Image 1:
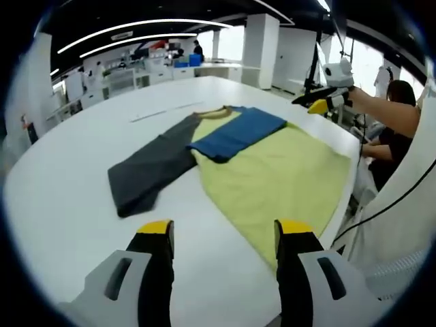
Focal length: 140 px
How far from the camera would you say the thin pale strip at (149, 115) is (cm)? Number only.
43.3
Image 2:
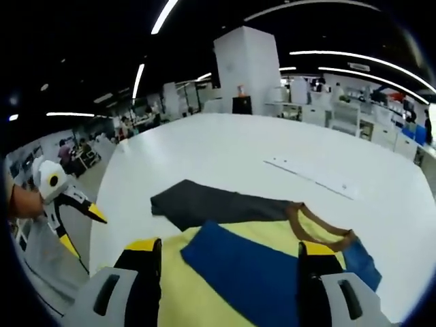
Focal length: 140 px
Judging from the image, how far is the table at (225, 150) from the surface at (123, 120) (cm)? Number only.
531.7
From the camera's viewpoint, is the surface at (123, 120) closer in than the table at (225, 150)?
no
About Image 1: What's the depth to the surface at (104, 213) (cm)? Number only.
17.1
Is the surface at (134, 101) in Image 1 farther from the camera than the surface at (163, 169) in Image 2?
yes
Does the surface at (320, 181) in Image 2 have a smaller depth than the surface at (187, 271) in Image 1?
no
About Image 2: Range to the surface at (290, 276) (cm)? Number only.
14.1
